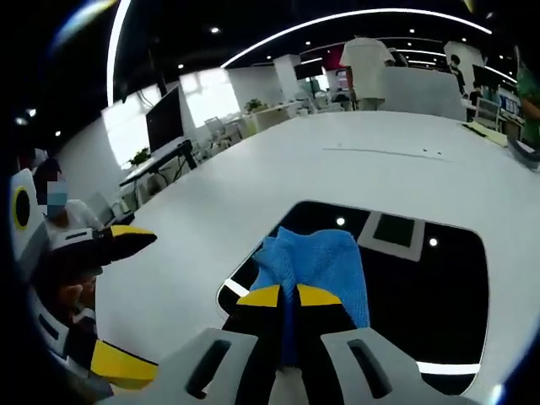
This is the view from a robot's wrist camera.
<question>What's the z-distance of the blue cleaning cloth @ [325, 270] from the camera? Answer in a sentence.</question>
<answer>Seen from the camera, the blue cleaning cloth @ [325, 270] lies at a depth of 118 mm.</answer>
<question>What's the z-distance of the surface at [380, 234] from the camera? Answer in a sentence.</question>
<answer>Seen from the camera, the surface at [380, 234] lies at a depth of 148 mm.</answer>
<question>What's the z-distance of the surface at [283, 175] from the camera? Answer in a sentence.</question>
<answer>Seen from the camera, the surface at [283, 175] lies at a depth of 322 mm.</answer>
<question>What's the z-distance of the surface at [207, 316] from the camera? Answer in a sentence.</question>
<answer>Seen from the camera, the surface at [207, 316] lies at a depth of 128 mm.</answer>
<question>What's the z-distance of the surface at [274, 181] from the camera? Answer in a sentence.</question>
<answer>Seen from the camera, the surface at [274, 181] lies at a depth of 312 mm.</answer>
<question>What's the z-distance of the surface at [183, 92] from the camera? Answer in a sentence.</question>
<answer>Seen from the camera, the surface at [183, 92] lies at a depth of 3458 mm.</answer>
